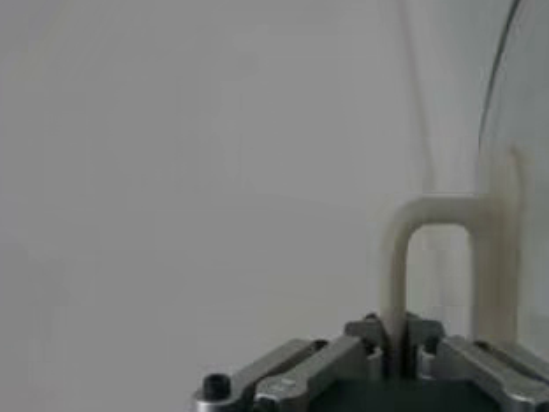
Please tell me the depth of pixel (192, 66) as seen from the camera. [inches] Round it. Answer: Maybe 22 in.
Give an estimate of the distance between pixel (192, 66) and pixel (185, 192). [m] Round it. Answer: It's about 0.12 m.
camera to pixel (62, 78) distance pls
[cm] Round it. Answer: Its depth is about 57 cm.
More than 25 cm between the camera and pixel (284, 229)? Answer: Yes
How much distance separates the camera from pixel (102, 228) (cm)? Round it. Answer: The camera is 57 cm from pixel (102, 228).
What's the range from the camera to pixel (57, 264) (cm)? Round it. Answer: It's roughly 58 cm from the lens.
